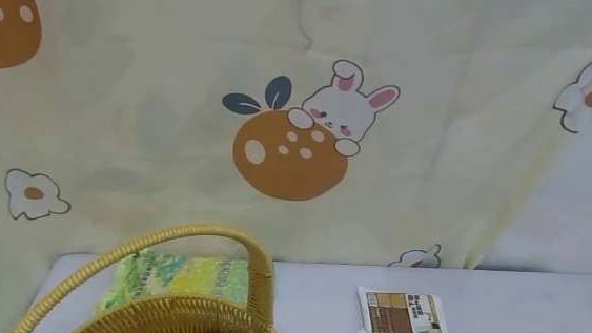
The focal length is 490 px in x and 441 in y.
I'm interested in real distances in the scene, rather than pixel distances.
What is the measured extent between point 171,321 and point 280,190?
0.216 metres

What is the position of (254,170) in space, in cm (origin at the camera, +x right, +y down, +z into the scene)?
(-4.8, 0.6, 58.5)

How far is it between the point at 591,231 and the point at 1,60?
73.2 centimetres

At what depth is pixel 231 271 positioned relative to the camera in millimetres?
649

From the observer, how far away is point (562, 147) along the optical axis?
22.55 inches

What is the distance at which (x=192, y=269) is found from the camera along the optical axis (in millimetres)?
654

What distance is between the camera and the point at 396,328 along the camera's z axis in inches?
23.54

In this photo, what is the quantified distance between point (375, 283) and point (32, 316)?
47.2 cm

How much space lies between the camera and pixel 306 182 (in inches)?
22.94

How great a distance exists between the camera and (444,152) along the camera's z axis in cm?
57.2

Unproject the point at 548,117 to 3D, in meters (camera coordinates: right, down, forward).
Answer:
(0.280, -0.060, 0.549)

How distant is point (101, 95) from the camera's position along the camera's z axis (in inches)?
20.48

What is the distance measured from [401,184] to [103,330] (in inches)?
15.35

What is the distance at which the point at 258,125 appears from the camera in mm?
551

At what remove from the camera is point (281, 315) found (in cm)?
63.1

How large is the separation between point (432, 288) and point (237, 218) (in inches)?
11.51

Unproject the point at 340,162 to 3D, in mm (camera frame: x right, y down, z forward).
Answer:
(50, -4, 556)
